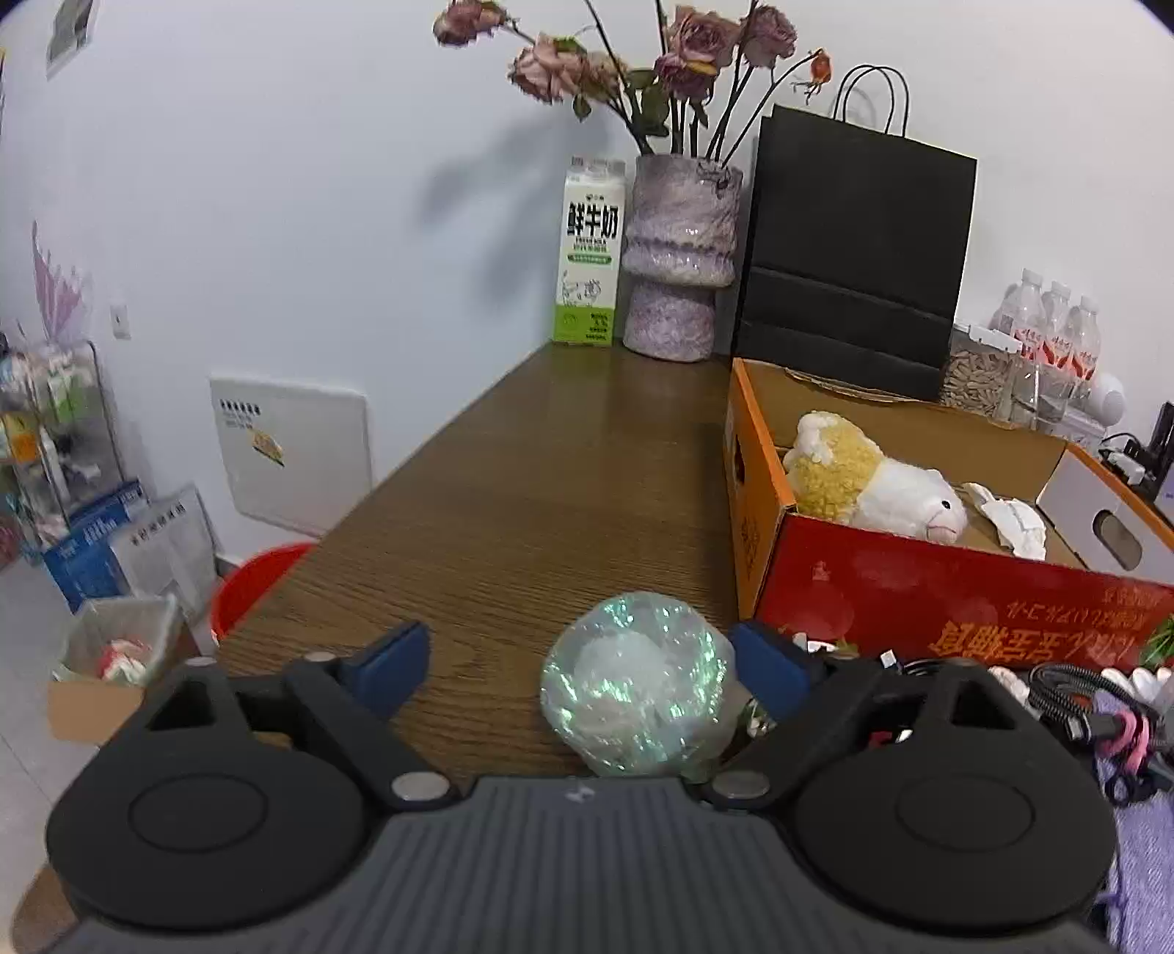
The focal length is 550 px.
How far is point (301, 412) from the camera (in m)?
0.924
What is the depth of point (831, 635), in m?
0.206
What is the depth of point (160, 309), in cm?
91.0
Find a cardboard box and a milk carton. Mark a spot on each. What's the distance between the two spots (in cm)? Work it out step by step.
Cardboard box: pixel (874, 591), depth ≈ 19.1 cm
Milk carton: pixel (593, 200), depth ≈ 57.2 cm
Gap across the image ≈ 38.9 cm
Depth gap = 57.2 - 19.1 = 38.1 cm
Total distance = sqrt(gap across the image^2 + depth gap^2) = sqrt(38.9^2 + 38.1^2) = 54.5 cm
